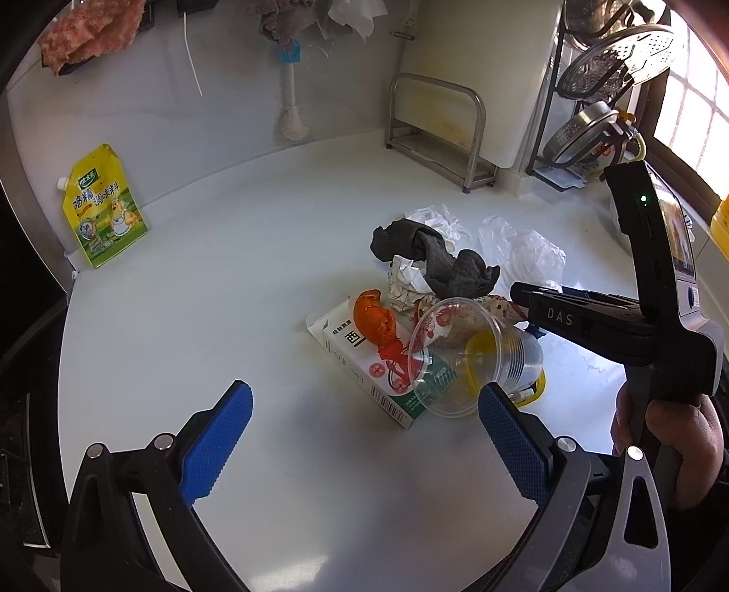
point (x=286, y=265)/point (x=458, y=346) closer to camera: Point (x=458, y=346)
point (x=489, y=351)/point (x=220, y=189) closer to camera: Point (x=489, y=351)
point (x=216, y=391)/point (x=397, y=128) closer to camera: Point (x=216, y=391)
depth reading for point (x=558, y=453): 59 millimeters
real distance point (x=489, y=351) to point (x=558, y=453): 150 millimeters
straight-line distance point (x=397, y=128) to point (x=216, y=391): 551 millimeters
